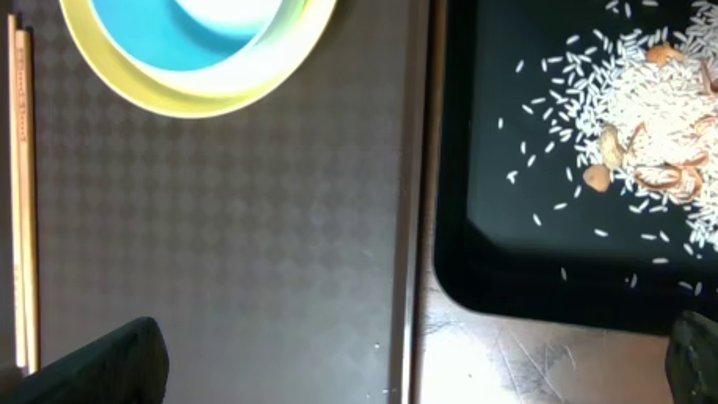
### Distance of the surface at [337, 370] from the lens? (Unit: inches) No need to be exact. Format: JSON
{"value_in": 12}

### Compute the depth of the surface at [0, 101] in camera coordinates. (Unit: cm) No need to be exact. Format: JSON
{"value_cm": 36}

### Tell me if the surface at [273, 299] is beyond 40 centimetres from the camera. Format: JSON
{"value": false}

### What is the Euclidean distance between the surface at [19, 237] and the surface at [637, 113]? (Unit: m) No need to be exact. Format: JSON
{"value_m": 0.40}

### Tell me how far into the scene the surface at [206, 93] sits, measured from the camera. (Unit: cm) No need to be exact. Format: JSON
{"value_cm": 31}

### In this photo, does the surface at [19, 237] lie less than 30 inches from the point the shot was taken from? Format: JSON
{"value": true}

